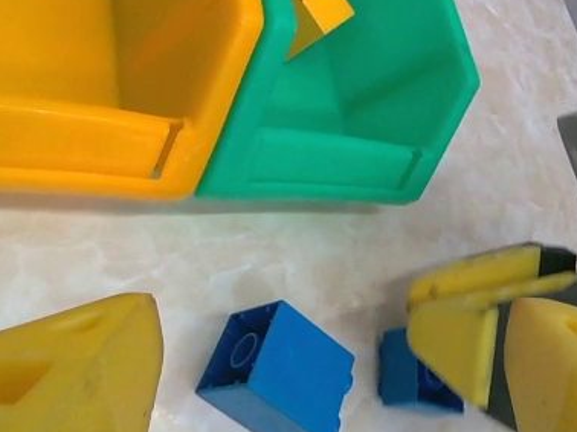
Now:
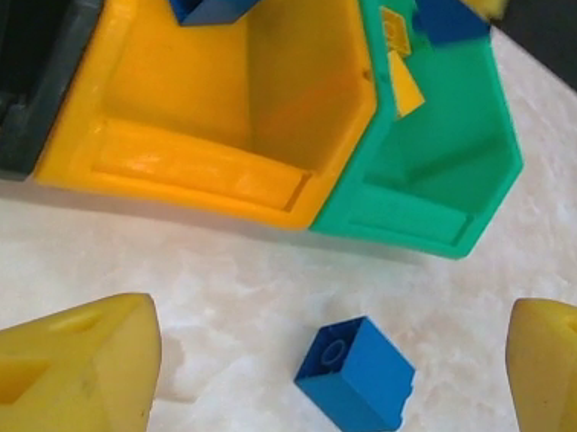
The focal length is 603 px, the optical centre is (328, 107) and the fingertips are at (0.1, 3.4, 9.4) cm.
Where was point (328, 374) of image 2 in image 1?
[234, 385]
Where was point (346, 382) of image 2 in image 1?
[256, 393]
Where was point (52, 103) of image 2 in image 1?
out of view
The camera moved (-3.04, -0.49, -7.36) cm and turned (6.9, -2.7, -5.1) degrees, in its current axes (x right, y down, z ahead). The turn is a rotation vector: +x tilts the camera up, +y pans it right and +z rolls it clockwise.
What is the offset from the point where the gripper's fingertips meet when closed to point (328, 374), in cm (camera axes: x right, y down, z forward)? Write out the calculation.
In image 1: (234, 385)
Lens distortion: small
With the camera's turn undone = (234, 385) rotated by (-6.9, 2.7, 5.1) degrees = (229, 467)
Parallax in x = 229 - 328 = -99 px
Pixels from centre = 229 - 328 = -99 px
Depth = (focal length · move right - pixels from centre · move ahead) / parallax = (603 · (-3.04) - (-99) · (-7.36)) / (-99) = (-1833.12 - 728.64) / (-99) = -2561.76 / (-99) = 25.9 cm
Right of the camera = (x - centre x) · depth / focal length = (328 - 328) · 25.9 / 603 = 0.0 cm
Down from the camera = (y - centre y) · depth / focal length = (374 - 107) · 25.9 / 603 = 11.5 cm
From the fingertips = (right, down, depth) - fingertips = (0.0, 11.5, 25.9) - (0.1, 3.4, 9.4) = (-0.1, 8.1, 16.5) cm
If I closed now, would that point be between the fingertips? no
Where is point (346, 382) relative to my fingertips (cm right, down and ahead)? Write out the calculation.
In image 1: (256, 393)
Lens distortion: small
With the camera's turn undone = (256, 393) rotated by (-6.9, 2.7, 5.1) degrees = (251, 479)
Parallax in y = 479 - 382 = 97 px
Pixels from centre = 479 - 107 = 372 px
Depth = (focal length · move down - pixels from centre · move ahead) / parallax = (603 · (-0.49) - 372 · (-7.36)) / 97 = (-295.47 - (-2737.92)) / 97 = 2442.45 / 97 = 25.2 cm
Right of the camera = (x - centre x) · depth / focal length = (346 - 328) · 25.2 / 603 = 0.8 cm
Down from the camera = (y - centre y) · depth / focal length = (382 - 107) · 25.2 / 603 = 11.5 cm
From the fingertips = (right, down, depth) - fingertips = (0.8, 11.5, 25.2) - (0.1, 3.4, 9.4) = (0.7, 8.1, 15.8) cm
If I closed now, would that point be between the fingertips? no
